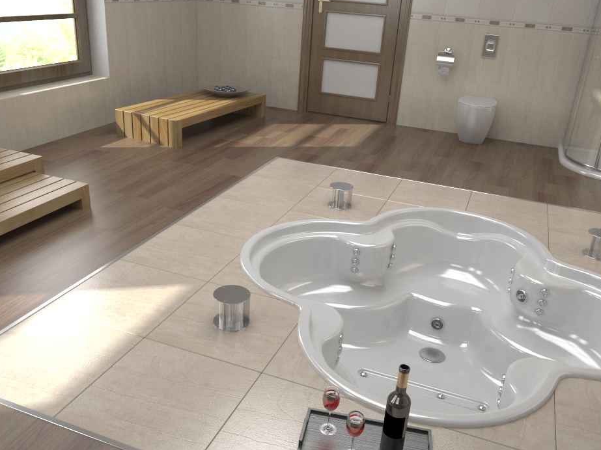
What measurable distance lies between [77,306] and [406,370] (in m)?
1.46

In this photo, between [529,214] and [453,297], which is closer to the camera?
[453,297]

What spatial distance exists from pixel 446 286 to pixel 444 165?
4.50 feet

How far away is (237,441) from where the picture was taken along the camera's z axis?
1.77 meters

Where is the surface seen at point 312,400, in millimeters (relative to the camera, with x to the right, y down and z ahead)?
(42, 599, 1963)

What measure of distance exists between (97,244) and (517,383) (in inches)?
81.5

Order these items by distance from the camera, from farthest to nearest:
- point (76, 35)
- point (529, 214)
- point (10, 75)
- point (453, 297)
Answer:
point (76, 35)
point (10, 75)
point (529, 214)
point (453, 297)

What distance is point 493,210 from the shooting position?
3.77 metres

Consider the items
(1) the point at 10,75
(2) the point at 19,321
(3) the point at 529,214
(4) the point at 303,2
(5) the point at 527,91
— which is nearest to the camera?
(2) the point at 19,321

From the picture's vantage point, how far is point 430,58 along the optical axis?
5.51 metres

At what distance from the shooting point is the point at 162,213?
11.1 ft

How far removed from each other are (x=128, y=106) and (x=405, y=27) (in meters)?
2.66

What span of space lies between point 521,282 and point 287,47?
3839mm

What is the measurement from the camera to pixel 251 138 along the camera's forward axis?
503 centimetres

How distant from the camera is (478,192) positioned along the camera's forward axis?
13.4 feet

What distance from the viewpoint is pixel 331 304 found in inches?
131

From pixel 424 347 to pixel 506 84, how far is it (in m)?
3.04

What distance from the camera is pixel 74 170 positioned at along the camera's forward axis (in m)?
3.97

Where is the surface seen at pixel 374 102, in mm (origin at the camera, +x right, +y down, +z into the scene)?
(751, -1241, 5862)

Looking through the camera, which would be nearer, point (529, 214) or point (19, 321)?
point (19, 321)

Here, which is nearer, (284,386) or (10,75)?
(284,386)

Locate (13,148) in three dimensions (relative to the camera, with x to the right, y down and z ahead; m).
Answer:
(-2.10, -0.56, 4.24)

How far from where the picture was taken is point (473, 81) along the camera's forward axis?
544 centimetres
